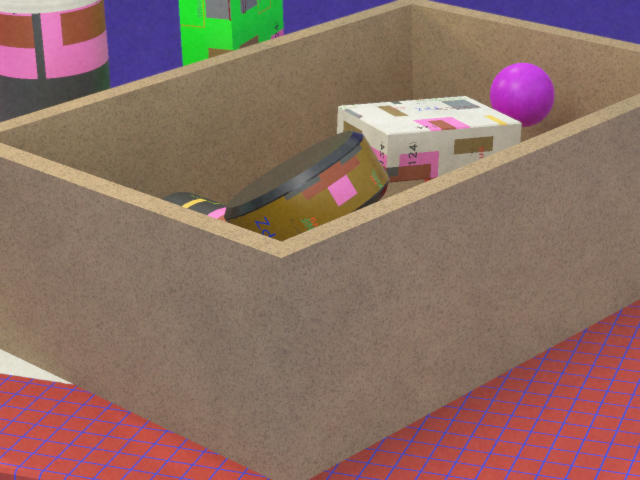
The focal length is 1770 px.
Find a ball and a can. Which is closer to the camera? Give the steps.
Ball: pixel (523, 93), depth ≈ 107.4 cm
Can: pixel (311, 188), depth ≈ 88.4 cm
Comparison: 88.4 < 107.4
Answer: can
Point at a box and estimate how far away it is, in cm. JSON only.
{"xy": [429, 134], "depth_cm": 98.0}
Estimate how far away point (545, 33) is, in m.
1.12
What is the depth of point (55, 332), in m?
0.95
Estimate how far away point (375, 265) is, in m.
0.85
